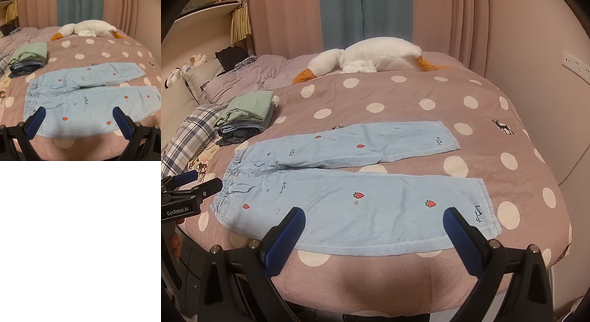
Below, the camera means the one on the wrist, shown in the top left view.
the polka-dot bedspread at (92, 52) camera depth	57.2 cm
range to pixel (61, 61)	49.7 cm
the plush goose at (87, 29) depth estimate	71.6 cm
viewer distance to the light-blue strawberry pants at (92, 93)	31.8 cm
